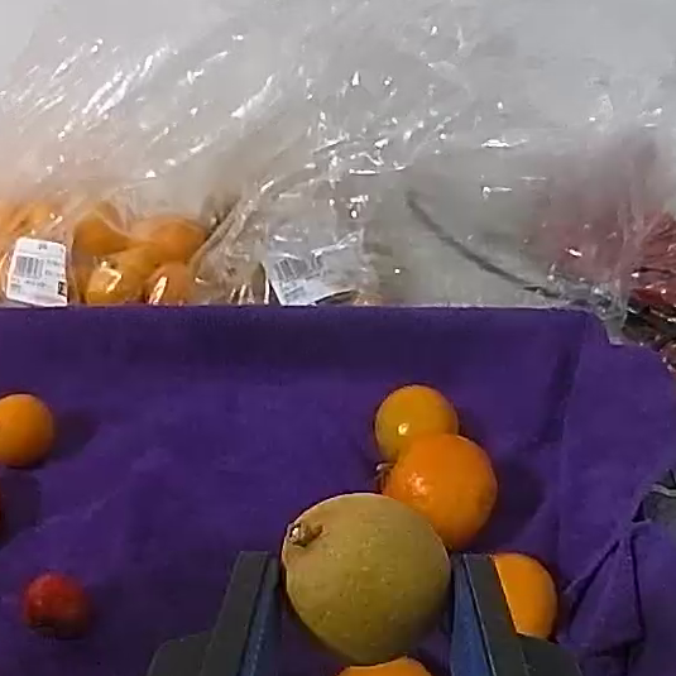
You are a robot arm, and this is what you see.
Which way must the yellow fruit located at x=360, y=560 move to reach the purple towel located at x=199, y=423, left or right? Return JSON. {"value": "left"}
Would the gripper, opening to 6 cm, be too small for the yellow fruit located at x=360, y=560? Return JSON. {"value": false}
Does the purple towel located at x=199, y=423 lie farther from the camera than the yellow fruit located at x=360, y=560, or closer to it? Return JSON. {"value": "farther"}
